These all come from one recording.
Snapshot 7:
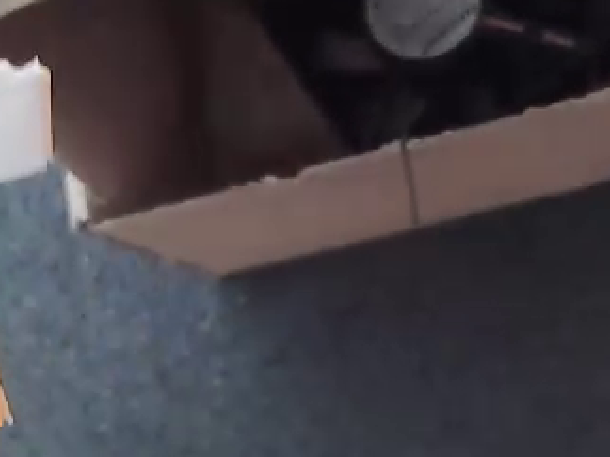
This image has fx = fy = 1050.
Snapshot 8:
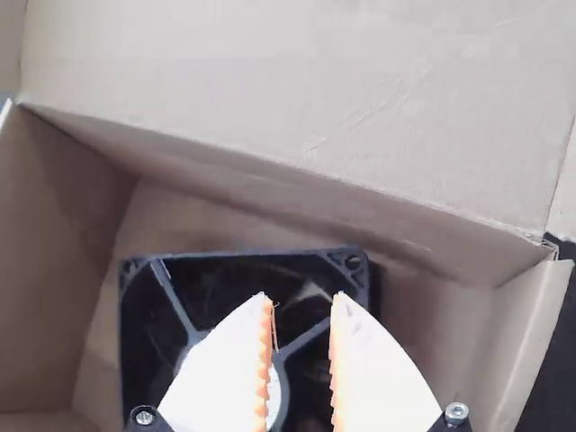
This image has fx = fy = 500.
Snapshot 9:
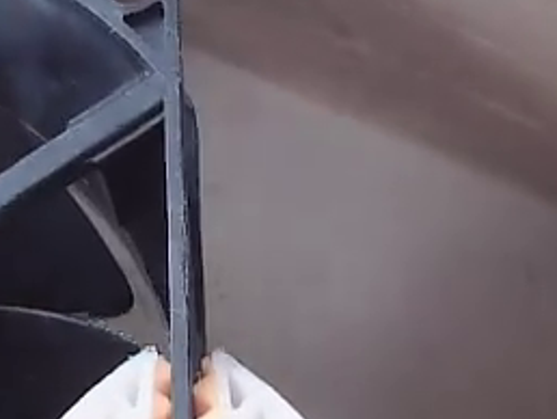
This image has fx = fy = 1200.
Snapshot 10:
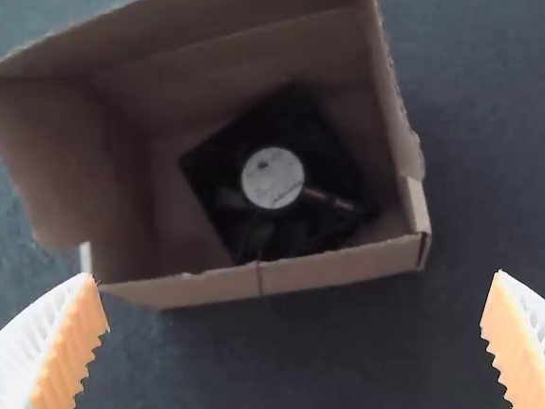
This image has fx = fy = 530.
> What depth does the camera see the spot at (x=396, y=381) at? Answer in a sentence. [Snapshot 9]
The camera depth at the spot at (x=396, y=381) is 18.7 centimetres.
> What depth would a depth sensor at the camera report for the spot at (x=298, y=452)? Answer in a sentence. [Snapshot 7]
As far as I can tell, the spot at (x=298, y=452) is 33.7 centimetres from the camera.
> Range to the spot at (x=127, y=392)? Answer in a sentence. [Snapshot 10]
From where the picture was taken, the spot at (x=127, y=392) is about 32.4 centimetres away.
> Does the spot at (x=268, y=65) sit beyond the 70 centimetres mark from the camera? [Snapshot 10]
no
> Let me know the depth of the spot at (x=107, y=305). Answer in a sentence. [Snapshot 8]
The spot at (x=107, y=305) sits 22.1 centimetres from the camera.
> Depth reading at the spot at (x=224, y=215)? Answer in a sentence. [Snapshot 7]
From where the picture was taken, the spot at (x=224, y=215) is about 28.4 centimetres away.
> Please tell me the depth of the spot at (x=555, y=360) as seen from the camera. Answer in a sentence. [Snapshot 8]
Measured from the camera, the spot at (x=555, y=360) is 15.7 centimetres away.
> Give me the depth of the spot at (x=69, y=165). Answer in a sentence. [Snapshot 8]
The spot at (x=69, y=165) appears at a camera distance of 18.3 centimetres.
